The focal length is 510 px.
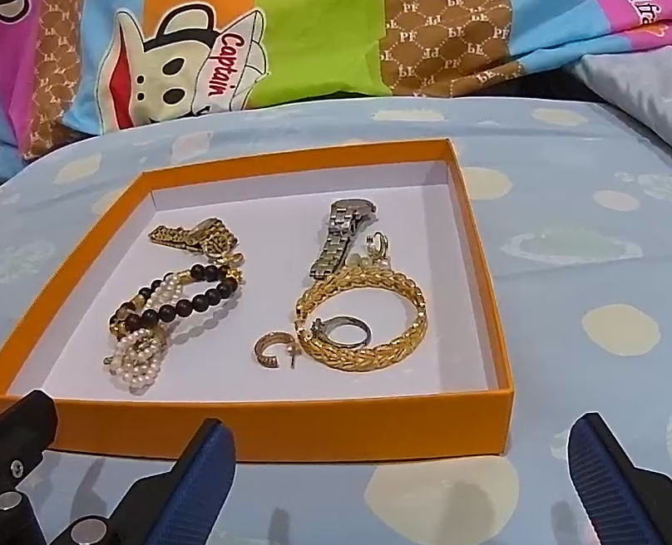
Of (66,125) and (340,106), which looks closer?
(340,106)

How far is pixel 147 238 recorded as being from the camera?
1.037ft

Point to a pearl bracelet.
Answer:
(137, 360)

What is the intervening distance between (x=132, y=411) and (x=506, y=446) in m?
0.13

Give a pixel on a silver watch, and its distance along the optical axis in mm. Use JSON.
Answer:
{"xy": [340, 232], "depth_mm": 271}

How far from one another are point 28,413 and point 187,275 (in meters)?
0.14

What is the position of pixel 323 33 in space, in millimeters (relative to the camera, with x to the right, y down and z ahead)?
(-20, -267, 534)

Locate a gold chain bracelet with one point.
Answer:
(363, 329)

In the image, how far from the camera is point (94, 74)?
1.839ft

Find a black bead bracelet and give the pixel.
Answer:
[174,306]

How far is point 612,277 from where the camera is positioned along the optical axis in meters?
0.22

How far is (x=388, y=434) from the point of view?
15.5cm

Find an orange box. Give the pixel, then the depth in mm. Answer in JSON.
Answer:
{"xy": [315, 437], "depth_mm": 157}

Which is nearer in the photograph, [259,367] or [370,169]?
[259,367]

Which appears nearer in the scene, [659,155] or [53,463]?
[53,463]

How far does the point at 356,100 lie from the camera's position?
1.628ft

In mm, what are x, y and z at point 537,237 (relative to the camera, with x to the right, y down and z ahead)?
(108, -20, 261)

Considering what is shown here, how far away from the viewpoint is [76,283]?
25.6 cm

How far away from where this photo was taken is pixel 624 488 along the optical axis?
74 millimetres

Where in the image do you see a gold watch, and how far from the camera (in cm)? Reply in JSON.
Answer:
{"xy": [196, 234], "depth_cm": 29.4}

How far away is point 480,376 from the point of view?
18.7 cm

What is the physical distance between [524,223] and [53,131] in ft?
1.91

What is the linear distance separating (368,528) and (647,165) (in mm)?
325
